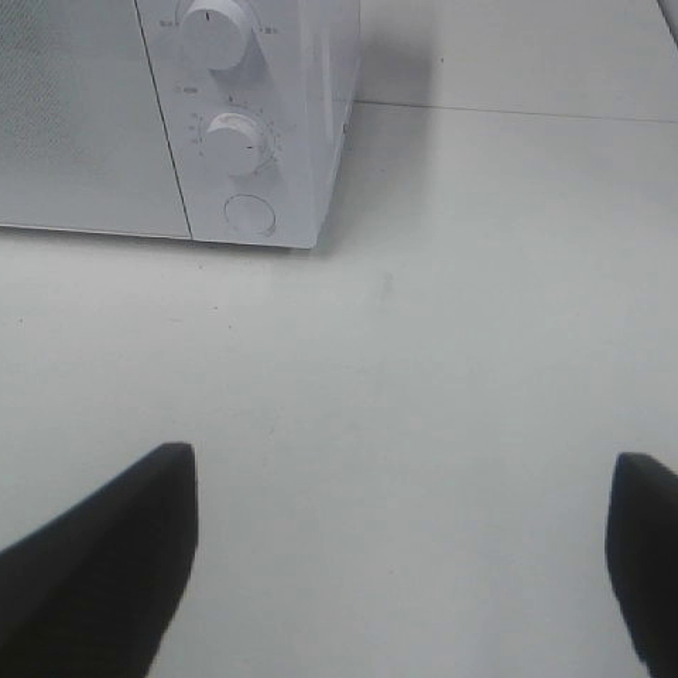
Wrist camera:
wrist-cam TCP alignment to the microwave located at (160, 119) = 0.149 m to the left, then 0.028 m up
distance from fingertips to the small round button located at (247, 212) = 0.404 m
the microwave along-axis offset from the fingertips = 0.361 m
